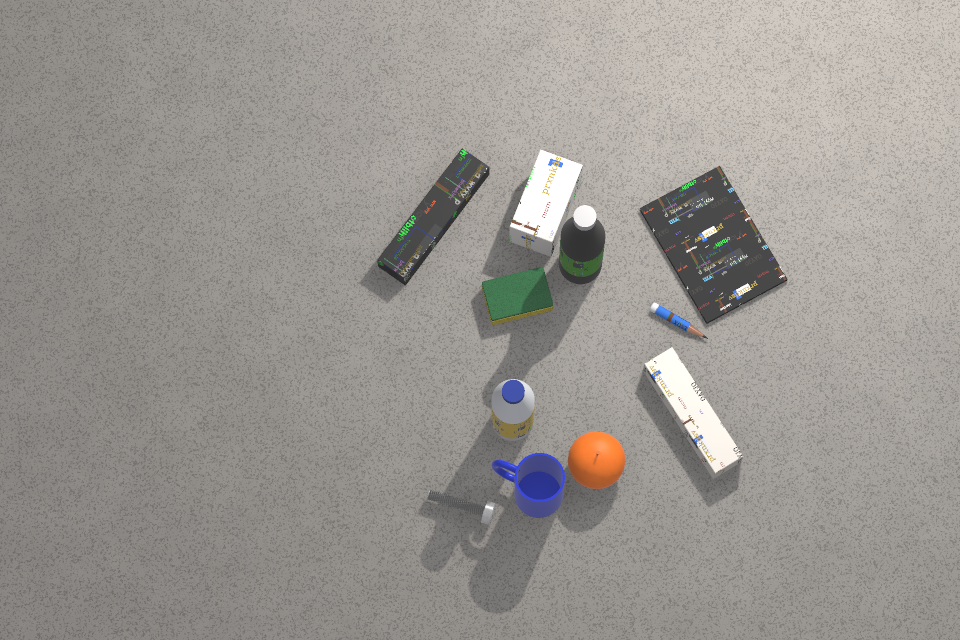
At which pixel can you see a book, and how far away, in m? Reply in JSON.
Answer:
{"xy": [713, 244], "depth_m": 4.125}

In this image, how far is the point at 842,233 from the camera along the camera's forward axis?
4138 mm

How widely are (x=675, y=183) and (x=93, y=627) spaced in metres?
1.006

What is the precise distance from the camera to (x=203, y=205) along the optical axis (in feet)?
13.628

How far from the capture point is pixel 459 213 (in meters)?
4.144

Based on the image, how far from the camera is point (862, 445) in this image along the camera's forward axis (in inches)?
159.96

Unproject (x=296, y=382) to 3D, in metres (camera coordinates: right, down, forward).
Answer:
(-0.251, 0.086, 4.090)

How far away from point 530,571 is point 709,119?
2.256ft

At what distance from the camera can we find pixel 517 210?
4.071 meters

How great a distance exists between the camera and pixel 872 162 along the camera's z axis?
163.91 inches

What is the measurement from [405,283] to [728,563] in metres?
0.585

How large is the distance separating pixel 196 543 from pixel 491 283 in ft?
1.756

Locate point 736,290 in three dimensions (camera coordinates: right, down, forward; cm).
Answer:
(35.3, -4.1, 410.8)

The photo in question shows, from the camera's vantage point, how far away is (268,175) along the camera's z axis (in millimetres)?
4164

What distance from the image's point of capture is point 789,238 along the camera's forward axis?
413.7 cm

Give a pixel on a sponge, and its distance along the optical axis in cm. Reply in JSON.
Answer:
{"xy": [517, 296], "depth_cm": 408.8}
